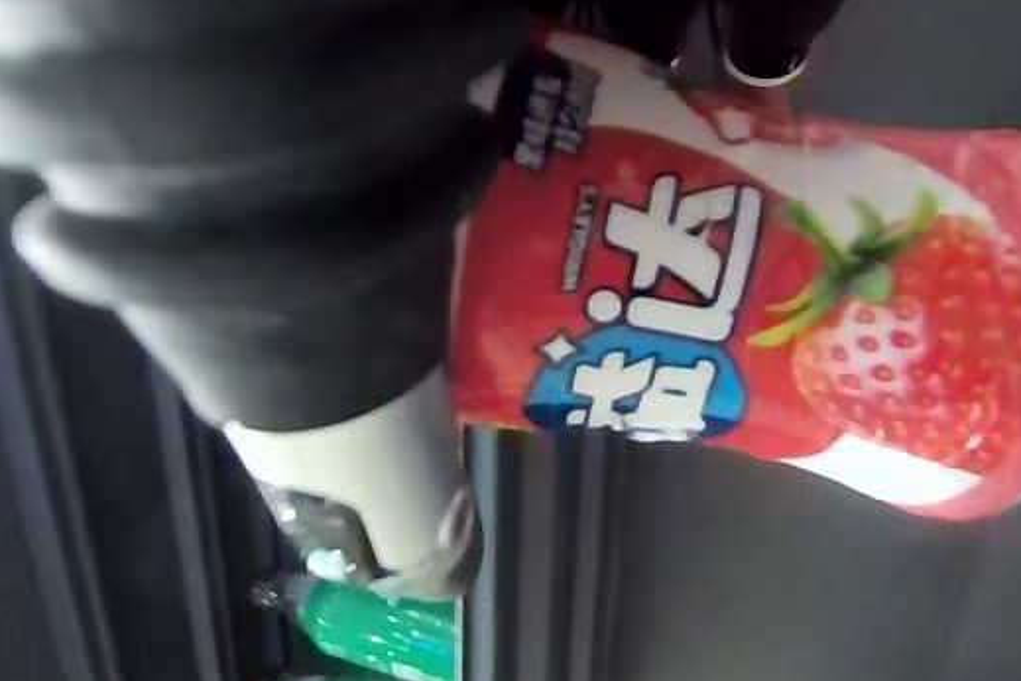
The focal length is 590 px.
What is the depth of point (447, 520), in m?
0.083
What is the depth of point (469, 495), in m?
0.087
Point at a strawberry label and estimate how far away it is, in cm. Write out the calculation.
Pixel: (886, 311)
Edge pixels: (749, 452), (818, 119)
Size in pixels = √((818 − 749)² + (452 − 119)²) = 340 px
Actual size ≈ 5.1 cm
Depth = focal length × actual size ÷ size in pixels = 590 × 5.1 ÷ 340 = 8.8 cm
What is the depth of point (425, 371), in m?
0.072
